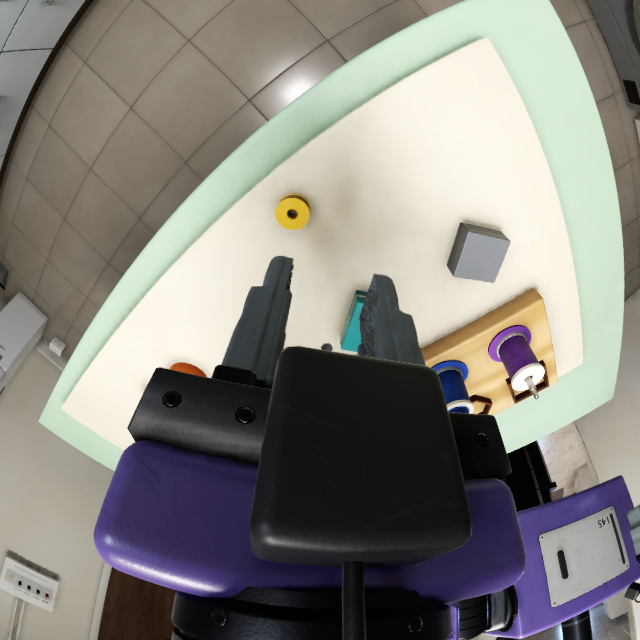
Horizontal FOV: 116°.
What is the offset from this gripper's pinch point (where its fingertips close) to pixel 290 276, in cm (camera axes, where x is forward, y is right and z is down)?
(-2.0, -1.7, -0.3)

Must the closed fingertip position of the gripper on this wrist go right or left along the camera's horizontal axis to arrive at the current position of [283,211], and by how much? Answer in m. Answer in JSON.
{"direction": "left", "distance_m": 0.028}

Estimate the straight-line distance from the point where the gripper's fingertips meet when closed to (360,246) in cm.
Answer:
8.3

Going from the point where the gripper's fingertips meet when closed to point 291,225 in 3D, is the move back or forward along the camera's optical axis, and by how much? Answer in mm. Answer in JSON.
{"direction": "forward", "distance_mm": 47}

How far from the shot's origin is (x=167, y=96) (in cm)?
75.2

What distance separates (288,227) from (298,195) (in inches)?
0.92

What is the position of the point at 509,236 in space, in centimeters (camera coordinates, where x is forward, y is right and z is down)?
(21.2, 15.0, -6.6)

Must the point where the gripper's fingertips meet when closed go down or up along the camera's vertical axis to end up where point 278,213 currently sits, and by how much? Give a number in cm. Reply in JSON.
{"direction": "up", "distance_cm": 5.5}

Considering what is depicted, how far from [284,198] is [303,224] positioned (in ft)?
0.073

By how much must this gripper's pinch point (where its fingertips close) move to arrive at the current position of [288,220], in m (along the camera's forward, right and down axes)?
(0.045, -0.025, -0.051)

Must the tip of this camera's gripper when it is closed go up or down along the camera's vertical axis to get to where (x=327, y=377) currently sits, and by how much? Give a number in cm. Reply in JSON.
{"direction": "down", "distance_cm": 2.5}

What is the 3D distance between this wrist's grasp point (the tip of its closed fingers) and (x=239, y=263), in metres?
0.109

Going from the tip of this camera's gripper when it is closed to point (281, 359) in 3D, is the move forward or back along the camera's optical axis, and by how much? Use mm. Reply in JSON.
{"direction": "back", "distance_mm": 103}

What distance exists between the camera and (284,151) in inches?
7.63

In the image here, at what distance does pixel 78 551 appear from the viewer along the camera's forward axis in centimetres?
103.9

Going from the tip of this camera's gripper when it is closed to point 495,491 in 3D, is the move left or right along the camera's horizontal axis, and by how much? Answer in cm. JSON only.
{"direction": "right", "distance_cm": 3.8}

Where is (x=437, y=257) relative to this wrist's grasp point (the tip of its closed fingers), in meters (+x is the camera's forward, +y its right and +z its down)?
(0.071, 0.086, -0.033)

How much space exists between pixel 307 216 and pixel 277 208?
0.021 meters

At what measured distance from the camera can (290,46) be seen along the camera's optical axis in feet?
2.205

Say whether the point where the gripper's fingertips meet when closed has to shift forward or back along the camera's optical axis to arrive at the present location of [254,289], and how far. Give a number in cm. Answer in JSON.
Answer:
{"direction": "back", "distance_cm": 3.7}
